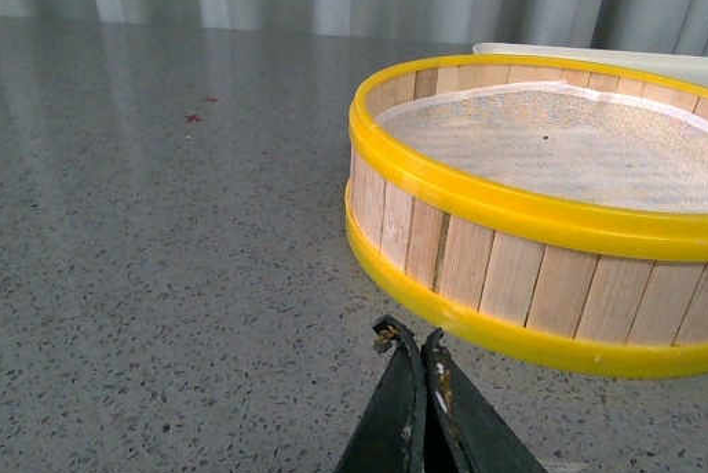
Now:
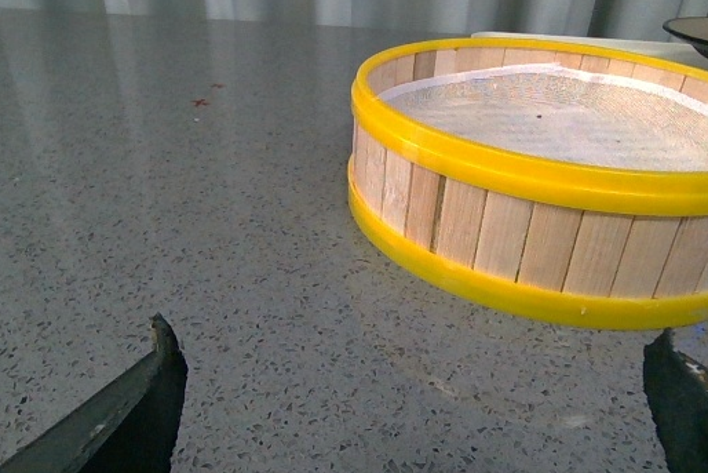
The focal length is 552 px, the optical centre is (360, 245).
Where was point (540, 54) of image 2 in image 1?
[546, 72]
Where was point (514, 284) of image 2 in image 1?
[523, 329]
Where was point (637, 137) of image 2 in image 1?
[648, 160]
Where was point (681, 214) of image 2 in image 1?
[705, 259]
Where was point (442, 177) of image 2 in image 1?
[446, 214]
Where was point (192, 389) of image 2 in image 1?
[172, 451]
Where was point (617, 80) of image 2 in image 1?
[627, 100]
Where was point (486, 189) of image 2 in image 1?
[494, 229]
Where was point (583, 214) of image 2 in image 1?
[599, 258]
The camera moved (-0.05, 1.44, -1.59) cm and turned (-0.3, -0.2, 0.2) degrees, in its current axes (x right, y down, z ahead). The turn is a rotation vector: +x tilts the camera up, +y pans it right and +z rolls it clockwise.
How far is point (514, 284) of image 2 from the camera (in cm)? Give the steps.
Match in image 1: (523, 329)
Lens distortion: small
Without the rotation = (523, 329) rotated by (0.3, 0.2, -0.2) degrees = (525, 326)
Shift in y = 326 - 284 = 42 px
Pixels from centre = 326 - 245 = 81 px
Depth = (focal length * move down - pixels from centre * move ahead) / shift = (552 * 1.44 - 81 * (-1.59)) / 42 = (794.88 - (-128.79)) / 42 = 923.67 / 42 = 22.0 cm
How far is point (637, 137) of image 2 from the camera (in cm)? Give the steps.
Match in image 1: (648, 160)
Lens distortion: small
Without the rotation = (648, 160) rotated by (0.3, 0.2, -0.2) degrees = (650, 156)
Shift in y = 156 - 137 = 19 px
Pixels from centre = 156 - 245 = -89 px
Depth = (focal length * move down - pixels from centre * move ahead) / shift = (552 * 1.44 - (-89) * (-1.59)) / 19 = (794.88 - 141.51) / 19 = 653.37 / 19 = 34.4 cm
